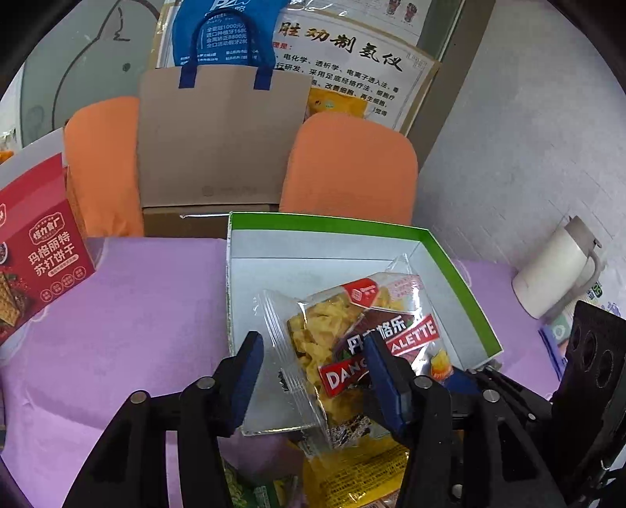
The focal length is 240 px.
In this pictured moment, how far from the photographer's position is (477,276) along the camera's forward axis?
42.0 cm

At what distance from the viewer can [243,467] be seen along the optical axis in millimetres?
141

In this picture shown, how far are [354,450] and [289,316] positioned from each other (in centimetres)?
11.0

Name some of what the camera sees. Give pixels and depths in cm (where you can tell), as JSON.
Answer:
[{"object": "white jug", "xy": [560, 270]}, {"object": "purple tablecloth", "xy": [157, 313], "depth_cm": 20.8}, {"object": "brown paper bag", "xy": [219, 137], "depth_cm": 48.0}, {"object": "clear Danco Galette snack packet", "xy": [344, 344]}, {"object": "red cracker carton", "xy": [35, 258]}, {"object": "green-rimmed white box", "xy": [462, 281], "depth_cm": 27.2}]

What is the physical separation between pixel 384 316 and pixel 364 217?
1.664ft

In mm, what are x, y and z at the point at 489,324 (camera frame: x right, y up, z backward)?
(211, -61, -230)

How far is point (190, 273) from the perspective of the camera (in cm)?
25.1

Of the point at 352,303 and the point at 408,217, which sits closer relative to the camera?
the point at 352,303

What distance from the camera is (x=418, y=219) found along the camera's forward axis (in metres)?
0.951

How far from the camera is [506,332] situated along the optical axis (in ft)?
1.091

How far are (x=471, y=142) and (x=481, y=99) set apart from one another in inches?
7.53

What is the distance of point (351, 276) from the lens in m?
0.318

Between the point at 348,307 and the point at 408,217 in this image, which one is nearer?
the point at 348,307

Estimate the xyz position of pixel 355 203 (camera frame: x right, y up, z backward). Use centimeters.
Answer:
(10.3, 17.6, -57.5)

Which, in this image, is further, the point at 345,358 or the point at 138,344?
the point at 138,344

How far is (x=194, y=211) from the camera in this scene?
58.8cm

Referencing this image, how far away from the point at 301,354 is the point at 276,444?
0.109 metres

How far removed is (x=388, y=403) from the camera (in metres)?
0.074
